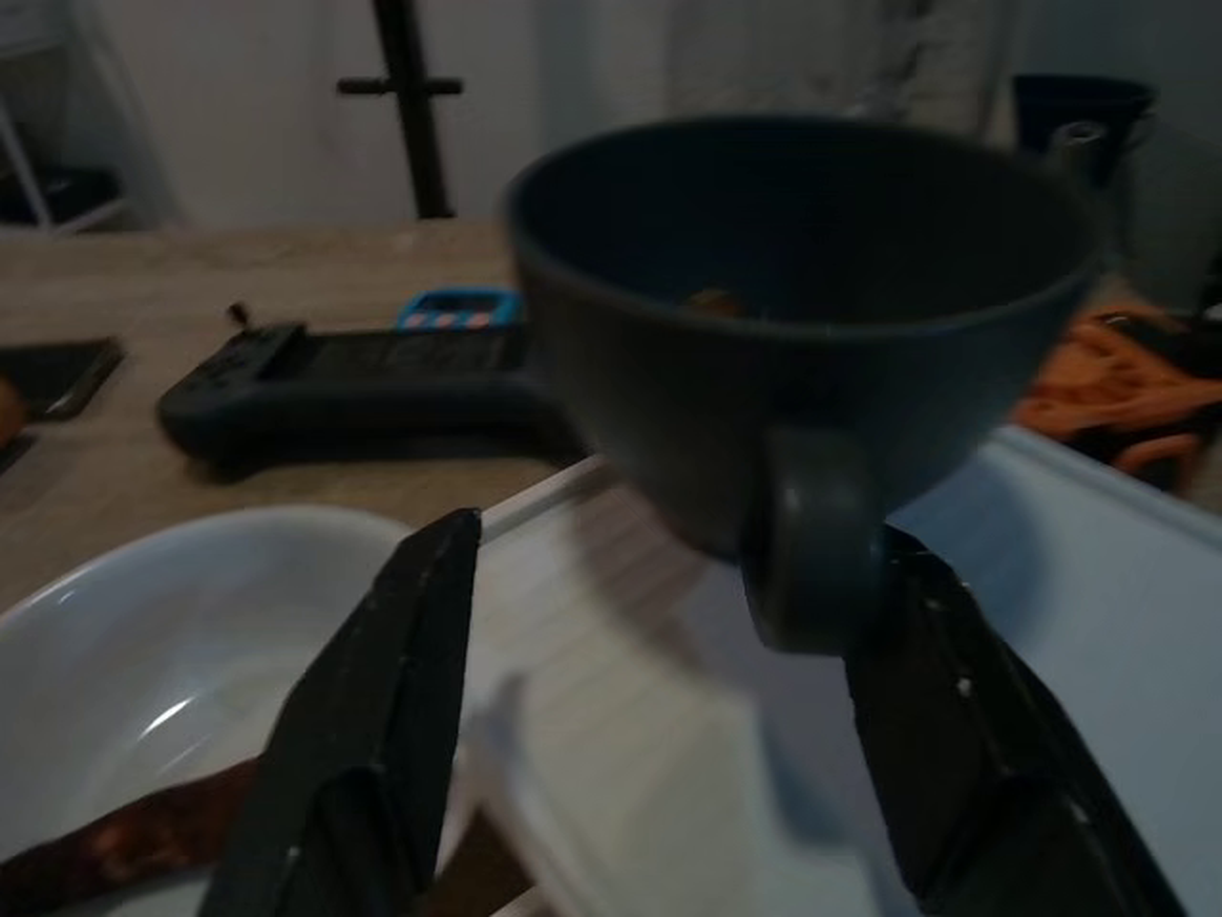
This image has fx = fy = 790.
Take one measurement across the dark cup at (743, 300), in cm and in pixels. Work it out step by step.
Real span ≈ 9.8 cm
Endpoints: (537, 164), (971, 450)
Span in the image = √((971 − 537)² + (450 − 164)²) = 520 px
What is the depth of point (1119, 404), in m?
0.23
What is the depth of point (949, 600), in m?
0.08
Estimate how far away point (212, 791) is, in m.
0.21
